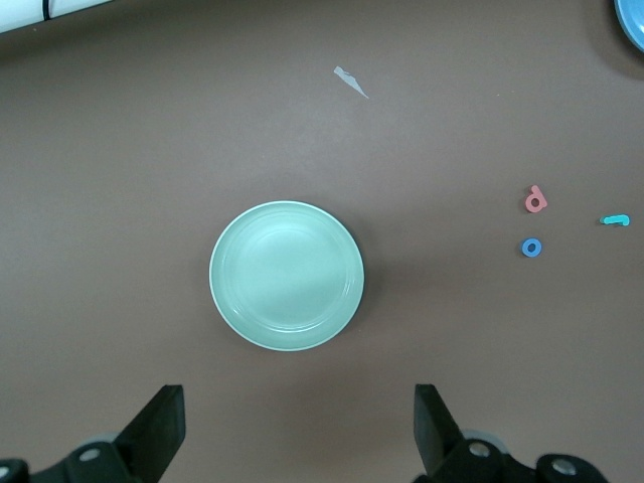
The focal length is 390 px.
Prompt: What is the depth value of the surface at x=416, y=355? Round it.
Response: 54 cm.

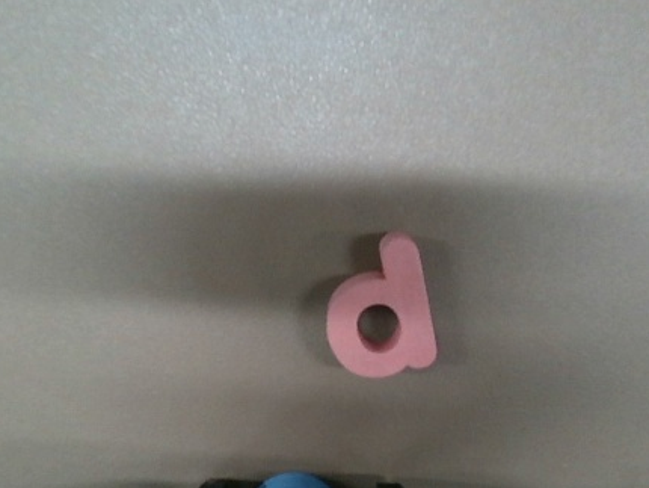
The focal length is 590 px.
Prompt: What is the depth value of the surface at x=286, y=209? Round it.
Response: 14 cm.

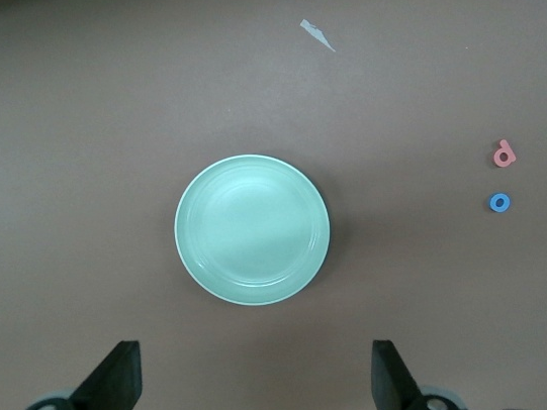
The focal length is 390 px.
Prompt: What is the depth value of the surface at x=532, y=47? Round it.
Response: 47 cm.

